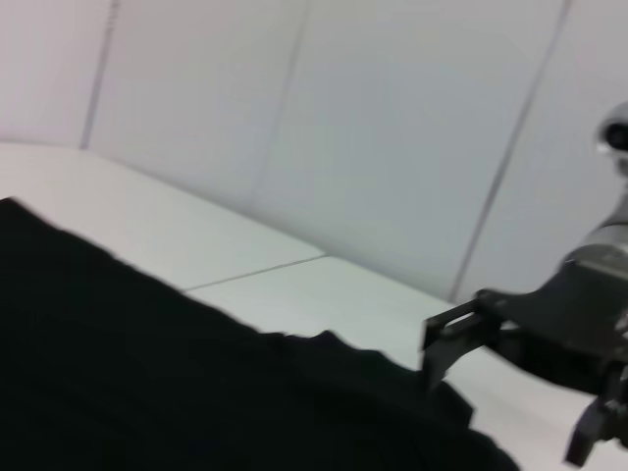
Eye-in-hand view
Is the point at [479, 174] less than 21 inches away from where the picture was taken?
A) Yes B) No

B

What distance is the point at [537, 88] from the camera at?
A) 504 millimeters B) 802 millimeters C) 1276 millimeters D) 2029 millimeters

B

